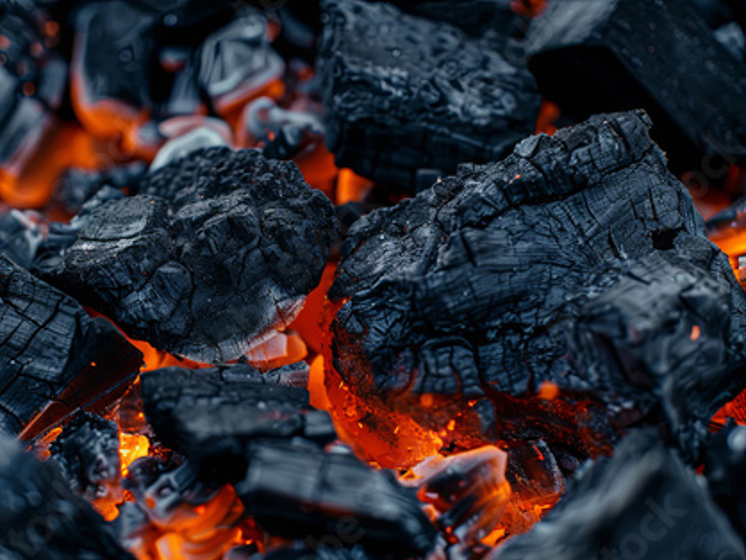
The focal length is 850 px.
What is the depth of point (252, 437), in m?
0.153
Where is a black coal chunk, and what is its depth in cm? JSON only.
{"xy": [202, 255], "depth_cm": 18.9}
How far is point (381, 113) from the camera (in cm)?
22.1
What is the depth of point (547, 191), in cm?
17.1
